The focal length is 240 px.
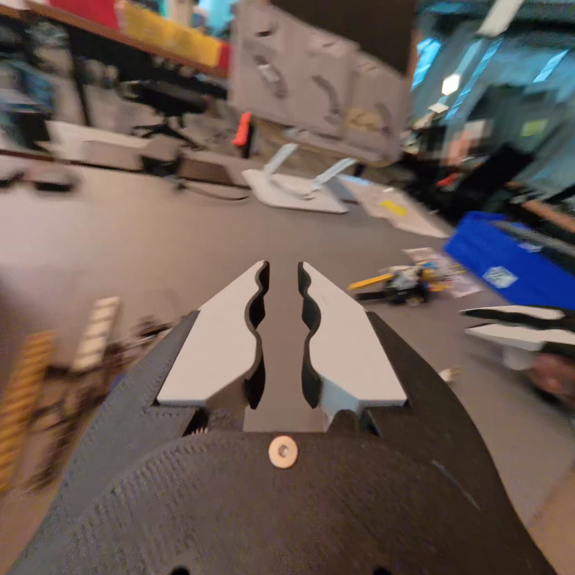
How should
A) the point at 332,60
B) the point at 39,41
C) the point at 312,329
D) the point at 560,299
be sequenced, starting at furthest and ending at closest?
the point at 39,41 → the point at 560,299 → the point at 332,60 → the point at 312,329

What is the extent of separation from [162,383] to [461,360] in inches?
15.36

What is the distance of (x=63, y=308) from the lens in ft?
0.701

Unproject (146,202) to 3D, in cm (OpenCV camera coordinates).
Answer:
(-21.2, -12.7, 36.3)

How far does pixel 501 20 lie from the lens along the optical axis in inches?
76.41

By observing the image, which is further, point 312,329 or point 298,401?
point 298,401

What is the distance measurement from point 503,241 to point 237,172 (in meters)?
0.591

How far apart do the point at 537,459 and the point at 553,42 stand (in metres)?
7.425

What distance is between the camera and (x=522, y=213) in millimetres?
2791

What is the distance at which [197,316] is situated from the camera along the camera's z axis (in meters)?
0.092

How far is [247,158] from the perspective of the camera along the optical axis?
198.9cm

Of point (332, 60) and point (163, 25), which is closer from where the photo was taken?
point (332, 60)

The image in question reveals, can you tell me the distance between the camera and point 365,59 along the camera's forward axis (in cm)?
39.9

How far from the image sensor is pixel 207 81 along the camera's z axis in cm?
141.0

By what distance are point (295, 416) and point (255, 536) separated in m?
0.187

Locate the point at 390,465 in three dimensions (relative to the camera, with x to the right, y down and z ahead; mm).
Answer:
(20, 36, 48)

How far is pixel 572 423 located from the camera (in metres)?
0.314

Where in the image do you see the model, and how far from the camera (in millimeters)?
(401,281), 381 millimeters
